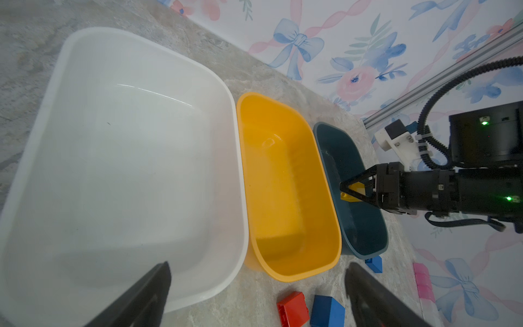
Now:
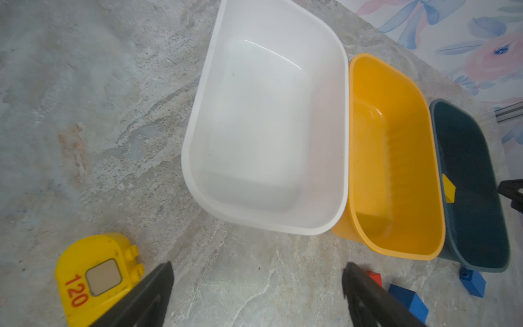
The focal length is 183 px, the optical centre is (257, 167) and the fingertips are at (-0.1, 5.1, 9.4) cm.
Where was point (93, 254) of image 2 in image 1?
out of view
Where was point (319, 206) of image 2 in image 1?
[226, 249]
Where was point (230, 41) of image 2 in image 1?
[93, 87]
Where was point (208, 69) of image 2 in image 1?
[41, 131]
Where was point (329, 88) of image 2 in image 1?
[222, 126]
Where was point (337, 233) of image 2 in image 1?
[254, 267]
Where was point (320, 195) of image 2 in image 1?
[226, 238]
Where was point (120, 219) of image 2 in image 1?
out of view
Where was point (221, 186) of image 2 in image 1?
[98, 266]
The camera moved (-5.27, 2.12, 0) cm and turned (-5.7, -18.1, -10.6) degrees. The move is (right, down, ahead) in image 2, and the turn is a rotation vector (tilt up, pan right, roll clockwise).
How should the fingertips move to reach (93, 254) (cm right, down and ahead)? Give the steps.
Match in image 1: out of view, so can't triangulate
Depth ≈ 13.6 cm
Right of the camera ≈ -12.2 cm
Down from the camera ≈ 6.1 cm
Offset = (right, down, depth) - fingertips = (-12.2, 6.1, 13.6) - (-0.1, 5.1, 9.4) = (-12.1, 1.0, 4.2) cm
Would the fingertips close on that exact spot? no
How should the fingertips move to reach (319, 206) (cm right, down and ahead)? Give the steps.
Match in image 1: (226, 249)
Lens distortion: small
Corrected for the turn = (226, 249) rotated by (5.7, 18.1, 10.6) degrees = (272, 226)
Disparity in x = 272 - 319 = -47 px
Pixels from centre = 272 - 257 = 15 px
Depth = (focal length · move right - pixels from centre · move ahead) / disparity = (183 · (-5.27) - 15 · 0) / (-47) = (-964.41 - 0) / (-47) = -964.41 / (-47) = 20.5 cm
Right of the camera ≈ 7.0 cm
Down from the camera ≈ 4.1 cm
Offset = (right, down, depth) - fingertips = (7.0, 4.1, 20.5) - (-0.1, 5.1, 9.4) = (7.1, -1.0, 11.1) cm
Would the fingertips close on that exact spot? no
